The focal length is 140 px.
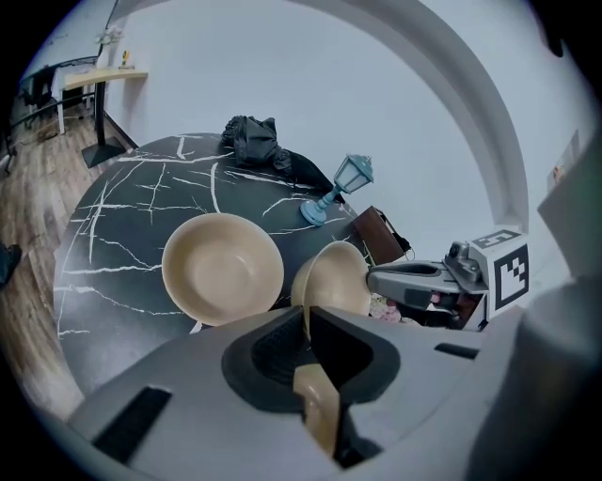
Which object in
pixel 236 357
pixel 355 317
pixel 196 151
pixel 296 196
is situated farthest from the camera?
pixel 296 196

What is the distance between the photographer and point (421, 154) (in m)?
0.431

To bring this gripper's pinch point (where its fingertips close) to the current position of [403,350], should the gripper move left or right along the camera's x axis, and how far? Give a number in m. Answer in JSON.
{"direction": "right", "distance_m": 0.035}

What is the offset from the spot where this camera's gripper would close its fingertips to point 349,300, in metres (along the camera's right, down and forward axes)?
(0.052, 0.027, 0.061)

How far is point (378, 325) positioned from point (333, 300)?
0.359 ft

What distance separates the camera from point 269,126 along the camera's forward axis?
1.076 ft

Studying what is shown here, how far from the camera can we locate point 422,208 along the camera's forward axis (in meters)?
0.561

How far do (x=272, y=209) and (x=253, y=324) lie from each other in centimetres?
23.6

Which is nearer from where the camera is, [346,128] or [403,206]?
[346,128]

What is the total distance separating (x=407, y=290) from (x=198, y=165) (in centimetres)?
38.4

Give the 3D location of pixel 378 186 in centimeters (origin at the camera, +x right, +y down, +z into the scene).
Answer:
(33.5, -23.2, 56.6)

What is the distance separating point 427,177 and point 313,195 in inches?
20.94

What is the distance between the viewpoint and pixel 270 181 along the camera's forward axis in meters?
0.335

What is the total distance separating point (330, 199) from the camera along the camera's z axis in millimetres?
321

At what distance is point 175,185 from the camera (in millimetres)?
172

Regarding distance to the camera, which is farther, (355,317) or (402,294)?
(402,294)

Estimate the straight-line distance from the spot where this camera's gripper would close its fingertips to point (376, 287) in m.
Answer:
0.088

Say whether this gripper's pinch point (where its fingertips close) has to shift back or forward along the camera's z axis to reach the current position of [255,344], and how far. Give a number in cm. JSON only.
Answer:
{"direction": "back", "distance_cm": 5.3}

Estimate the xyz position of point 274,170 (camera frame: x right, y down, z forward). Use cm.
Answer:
(-8.3, -19.6, 37.9)

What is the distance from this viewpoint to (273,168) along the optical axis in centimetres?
38.0

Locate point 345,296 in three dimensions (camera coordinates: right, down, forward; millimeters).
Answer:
(55, 76, 173)

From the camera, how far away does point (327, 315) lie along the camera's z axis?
0.089 m

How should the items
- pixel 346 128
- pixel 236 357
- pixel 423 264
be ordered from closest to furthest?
pixel 236 357 < pixel 423 264 < pixel 346 128

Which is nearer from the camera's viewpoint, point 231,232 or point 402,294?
point 402,294

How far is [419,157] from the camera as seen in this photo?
0.440 meters

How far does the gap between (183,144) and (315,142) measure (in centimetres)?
47.1

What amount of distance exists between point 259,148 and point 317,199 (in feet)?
0.740
